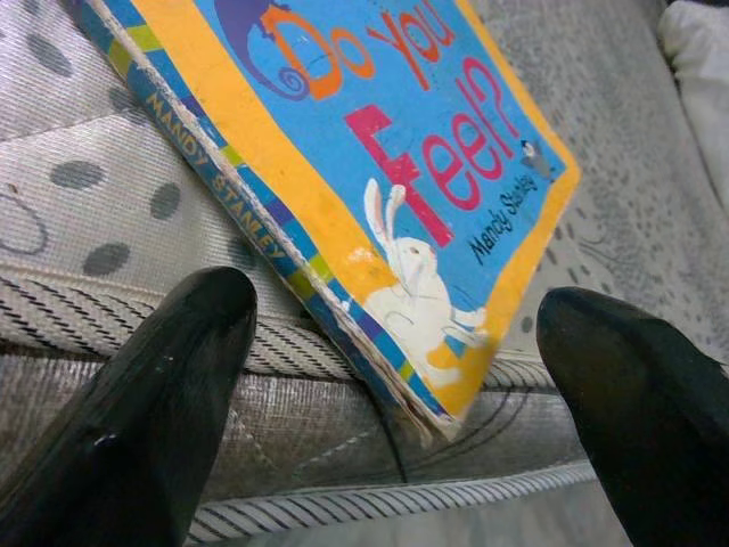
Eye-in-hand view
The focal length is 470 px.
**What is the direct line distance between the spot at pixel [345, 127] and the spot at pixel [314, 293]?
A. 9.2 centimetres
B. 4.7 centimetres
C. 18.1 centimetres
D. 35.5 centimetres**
B

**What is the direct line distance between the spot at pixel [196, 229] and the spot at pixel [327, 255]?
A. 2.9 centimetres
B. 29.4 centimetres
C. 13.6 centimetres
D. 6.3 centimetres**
A

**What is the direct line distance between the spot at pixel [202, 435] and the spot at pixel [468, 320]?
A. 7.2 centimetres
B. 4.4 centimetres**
A

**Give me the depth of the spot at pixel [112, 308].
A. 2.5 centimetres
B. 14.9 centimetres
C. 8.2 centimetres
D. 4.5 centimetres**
C

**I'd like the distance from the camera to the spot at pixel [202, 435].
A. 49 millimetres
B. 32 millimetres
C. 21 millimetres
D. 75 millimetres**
D

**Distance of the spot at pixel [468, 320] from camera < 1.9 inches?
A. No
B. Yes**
A

